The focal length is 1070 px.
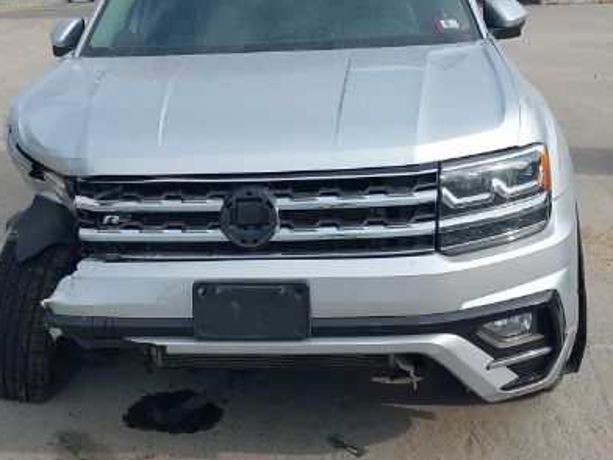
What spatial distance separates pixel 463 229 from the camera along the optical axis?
3.51m

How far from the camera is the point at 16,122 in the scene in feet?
13.1

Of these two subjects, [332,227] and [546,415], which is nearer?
[332,227]

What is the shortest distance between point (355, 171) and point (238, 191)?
385mm

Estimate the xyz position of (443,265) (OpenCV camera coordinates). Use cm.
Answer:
(43, 11, 345)

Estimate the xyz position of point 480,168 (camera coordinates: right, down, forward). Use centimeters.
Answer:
(56, -20, 351)

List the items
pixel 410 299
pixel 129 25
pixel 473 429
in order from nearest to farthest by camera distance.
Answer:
pixel 410 299, pixel 473 429, pixel 129 25

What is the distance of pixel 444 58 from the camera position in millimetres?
4341

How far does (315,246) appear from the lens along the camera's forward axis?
3.51 m

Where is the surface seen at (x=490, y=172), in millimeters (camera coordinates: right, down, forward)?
(596, -189, 3528)

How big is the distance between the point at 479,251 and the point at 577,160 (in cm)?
565

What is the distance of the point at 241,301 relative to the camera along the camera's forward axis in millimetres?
3435

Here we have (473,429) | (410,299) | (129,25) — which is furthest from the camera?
(129,25)

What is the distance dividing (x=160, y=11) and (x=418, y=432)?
227 centimetres

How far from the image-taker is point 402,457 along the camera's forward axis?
13.0 feet

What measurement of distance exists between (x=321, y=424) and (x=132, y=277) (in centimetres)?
111

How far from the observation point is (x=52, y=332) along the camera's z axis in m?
3.69

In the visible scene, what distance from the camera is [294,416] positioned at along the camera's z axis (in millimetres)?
4268

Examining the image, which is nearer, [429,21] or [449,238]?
[449,238]

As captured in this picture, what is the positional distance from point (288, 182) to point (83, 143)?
2.40 ft

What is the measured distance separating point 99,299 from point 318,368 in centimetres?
76

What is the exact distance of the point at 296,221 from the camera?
3.49 meters

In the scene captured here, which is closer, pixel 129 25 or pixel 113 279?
pixel 113 279
